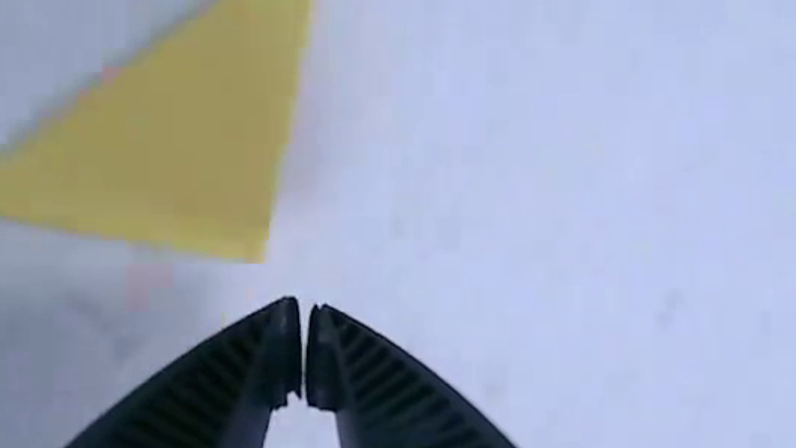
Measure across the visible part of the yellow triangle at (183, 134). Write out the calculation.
True span: about 5.3 cm
Edges: (130, 60), (266, 247)
Span in pixels = sqrt((266 - 130)^2 + (247 - 60)^2) = 231 px
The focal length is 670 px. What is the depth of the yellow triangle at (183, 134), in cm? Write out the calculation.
Distance from the camera = focal length * true span / span in pixels = 670 * 5.3 / 231 = 15.4 cm
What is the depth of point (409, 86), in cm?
15.9
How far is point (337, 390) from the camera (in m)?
0.11
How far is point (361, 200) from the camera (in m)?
0.16
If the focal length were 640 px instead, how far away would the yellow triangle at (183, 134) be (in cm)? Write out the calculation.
Distance from the camera = focal length * true span / span in pixels = 640 * 5.3 / 231 = 14.7 cm
